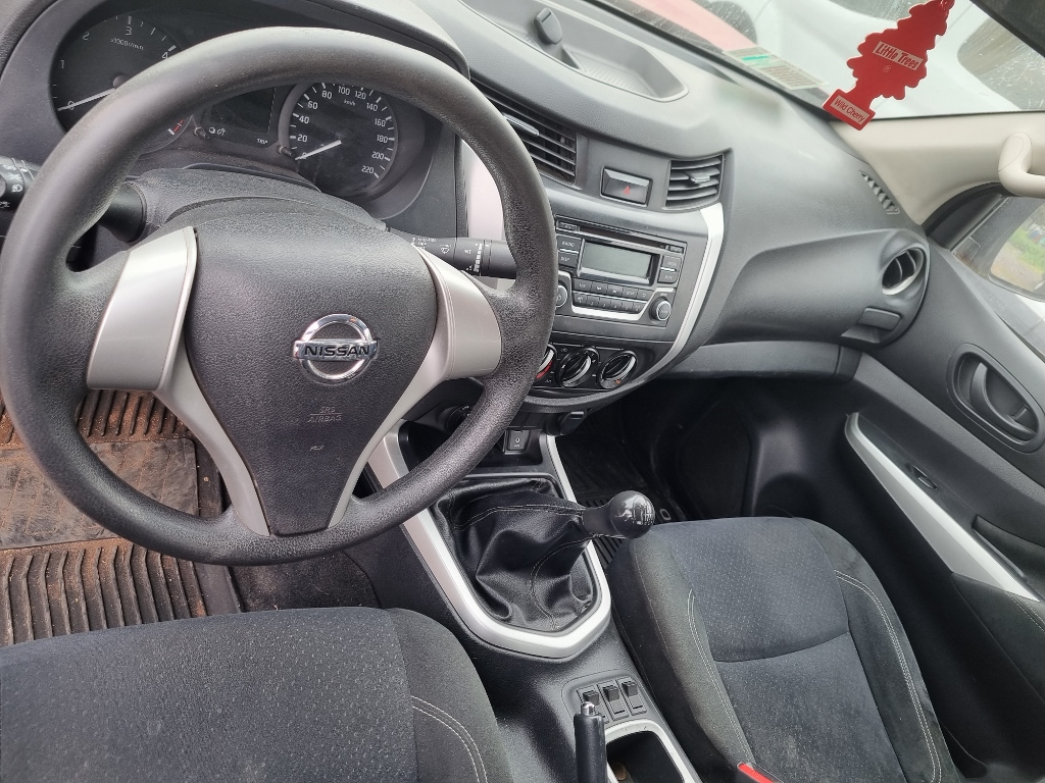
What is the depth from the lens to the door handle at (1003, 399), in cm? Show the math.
Edges: (971, 378), (1034, 435)
True span across the line of sight ≈ 12.4 cm
Span in the image = sqrt((1034 - 971)^2 + (435 - 378)^2) = 85 px
Focal length ≈ 780 px
Distance from the camera = focal length * true span / span in the image = 780 * 12.4 / 85 = 113.8 cm
